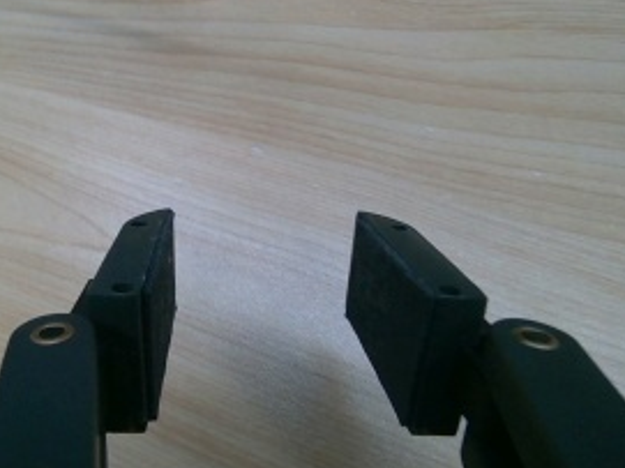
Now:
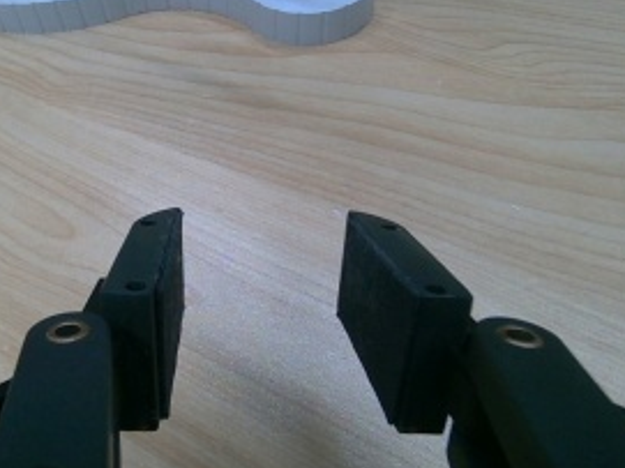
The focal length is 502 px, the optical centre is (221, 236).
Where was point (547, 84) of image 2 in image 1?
[458, 8]
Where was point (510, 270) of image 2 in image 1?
[426, 189]
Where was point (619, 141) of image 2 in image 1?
[525, 57]
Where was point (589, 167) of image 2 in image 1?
[498, 84]
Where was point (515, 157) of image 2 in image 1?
[428, 81]
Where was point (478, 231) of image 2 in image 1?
[395, 155]
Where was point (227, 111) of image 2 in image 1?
[142, 61]
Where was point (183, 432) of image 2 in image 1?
hidden
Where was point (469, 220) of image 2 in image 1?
[386, 145]
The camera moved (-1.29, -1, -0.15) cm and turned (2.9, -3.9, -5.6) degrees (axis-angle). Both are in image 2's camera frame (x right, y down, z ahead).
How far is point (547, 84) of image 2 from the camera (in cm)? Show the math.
Match in image 1: (458, 8)
Lens distortion: small
Corrected for the turn = (458, 8) rotated by (-2.9, 3.9, 5.6) degrees = (516, 56)
Parallax in x = 516 - 547 = -31 px
Pixels from centre = 516 - 221 = 295 px
Depth = (focal length · move right - pixels from centre · move ahead) / parallax = (502 · (-1.29) - 295 · (-0.15)) / (-31) = (-647.58 - (-44.25)) / (-31) = -603.33 / (-31) = 19.5 cm
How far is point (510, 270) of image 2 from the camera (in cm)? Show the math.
Match in image 1: (426, 189)
Lens distortion: small
Corrected for the turn = (426, 189) rotated by (-2.9, 3.9, 5.6) degrees = (469, 236)
Parallax in x = 469 - 510 = -41 px
Pixels from centre = 469 - 221 = 248 px
Depth = (focal length · move right - pixels from centre · move ahead) / parallax = (502 · (-1.29) - 248 · (-0.15)) / (-41) = (-647.58 - (-37.2)) / (-41) = -610.38 / (-41) = 14.9 cm
